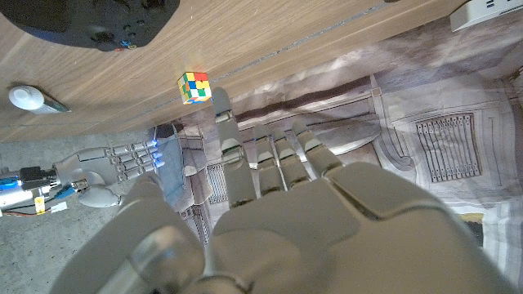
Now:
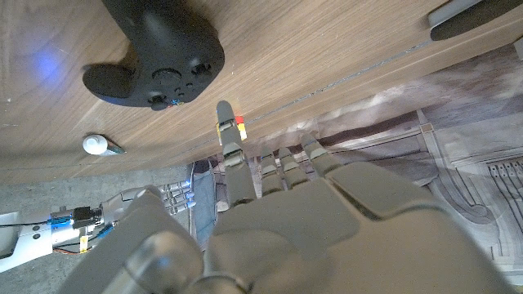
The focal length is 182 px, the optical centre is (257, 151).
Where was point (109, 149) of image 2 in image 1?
[46, 104]
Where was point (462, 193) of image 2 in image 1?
[395, 148]
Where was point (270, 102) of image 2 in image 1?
[235, 58]
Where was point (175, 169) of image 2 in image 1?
[134, 134]
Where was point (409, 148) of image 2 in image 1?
[361, 110]
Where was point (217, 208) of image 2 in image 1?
[185, 173]
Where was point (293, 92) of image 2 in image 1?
[259, 48]
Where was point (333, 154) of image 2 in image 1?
[297, 116]
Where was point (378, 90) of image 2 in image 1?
[340, 53]
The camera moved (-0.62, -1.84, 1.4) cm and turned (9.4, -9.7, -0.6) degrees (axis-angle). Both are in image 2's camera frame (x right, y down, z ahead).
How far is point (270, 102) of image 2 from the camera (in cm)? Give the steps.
Match in image 1: (235, 58)
Lens distortion: small, but non-square pixels can throw off triangulation
Depth by eye ≈ 44.1 cm
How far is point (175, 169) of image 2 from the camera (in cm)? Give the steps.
Match in image 1: (134, 134)
Lens distortion: small
Corrected for the turn = (134, 134) rotated by (-9.4, 9.7, 0.6) degrees = (175, 163)
Parallax in y = 163 − 169 = -6 px, too small to triangulate
Depth by eye ≈ 110.5 cm
